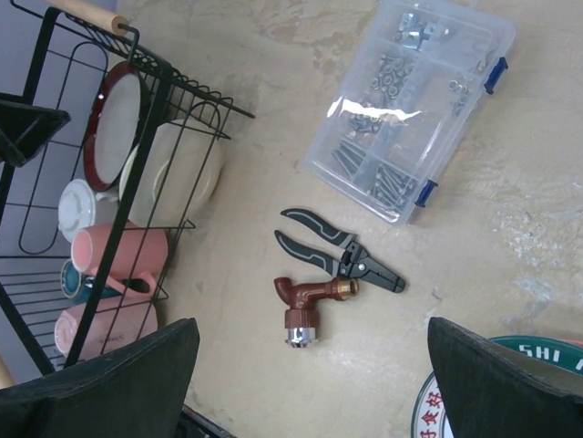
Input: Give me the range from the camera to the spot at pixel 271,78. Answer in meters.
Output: 0.526 m
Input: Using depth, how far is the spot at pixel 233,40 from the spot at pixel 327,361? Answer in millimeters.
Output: 455 mm
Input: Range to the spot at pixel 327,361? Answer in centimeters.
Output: 45.4 cm
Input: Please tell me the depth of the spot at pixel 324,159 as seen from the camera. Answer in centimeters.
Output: 44.0 cm
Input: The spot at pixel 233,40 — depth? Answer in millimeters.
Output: 574 mm
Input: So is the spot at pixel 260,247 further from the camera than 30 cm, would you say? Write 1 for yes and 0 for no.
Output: 1
